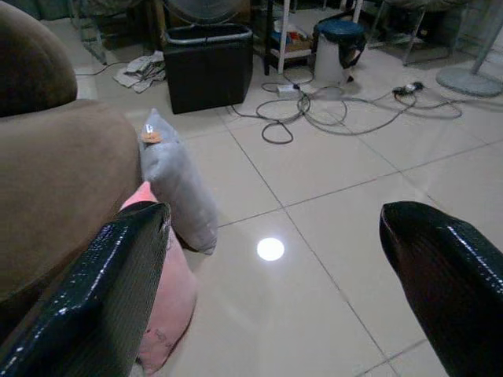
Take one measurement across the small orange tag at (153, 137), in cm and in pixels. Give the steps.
True size ≈ 4.8 cm
Opposite edges: (141, 137), (161, 137)
Apparent size = 161 - 141 = 20 px
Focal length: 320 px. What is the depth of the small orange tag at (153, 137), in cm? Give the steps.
Distance = focal length · true size / apparent size = 320 · 4.8 / 20 = 76.8 cm
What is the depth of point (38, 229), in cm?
55.8
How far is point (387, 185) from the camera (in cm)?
120.9
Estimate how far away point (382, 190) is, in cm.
119.0
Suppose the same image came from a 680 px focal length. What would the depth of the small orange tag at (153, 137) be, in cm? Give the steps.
Distance = focal length · true size / apparent size = 680 · 4.8 / 20 = 163.2 cm
